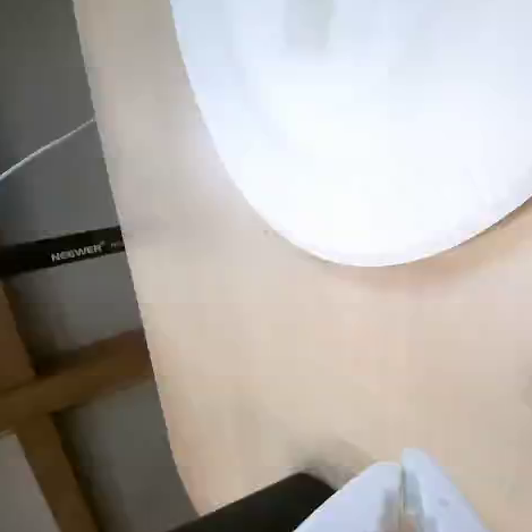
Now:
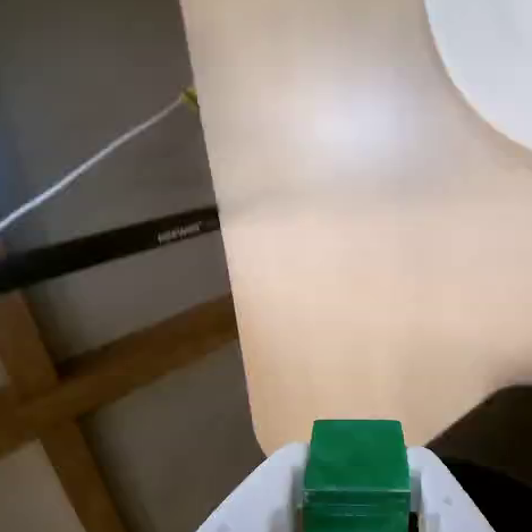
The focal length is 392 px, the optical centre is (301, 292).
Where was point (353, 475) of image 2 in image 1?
out of view
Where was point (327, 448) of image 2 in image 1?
on the gripper
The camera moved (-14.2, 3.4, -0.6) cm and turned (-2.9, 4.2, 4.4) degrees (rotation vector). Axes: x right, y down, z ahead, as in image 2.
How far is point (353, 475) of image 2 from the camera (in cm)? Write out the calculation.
In image 1: out of view, so can't triangulate
Depth ~ 8.3 cm
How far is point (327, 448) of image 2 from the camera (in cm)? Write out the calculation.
In image 1: it moves with the camera, so can't triangulate
Depth ~ 9.0 cm
